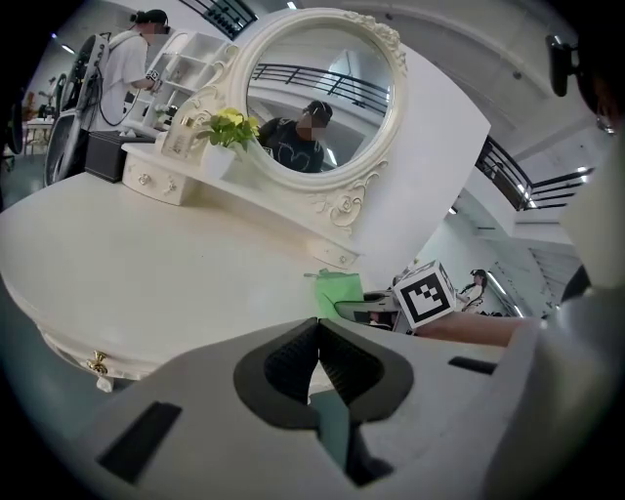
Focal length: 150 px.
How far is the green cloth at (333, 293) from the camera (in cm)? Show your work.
Physical size ≈ 9.3 cm
Edge pixels: (315, 293), (362, 293)
Apparent size = 362 - 315 = 47 px
Distance from the camera = focal length · physical size / apparent size = 150 · 9.3 / 47 = 29.7 cm
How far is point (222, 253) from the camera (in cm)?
24.2
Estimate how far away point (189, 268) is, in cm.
17.5
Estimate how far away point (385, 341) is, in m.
0.069
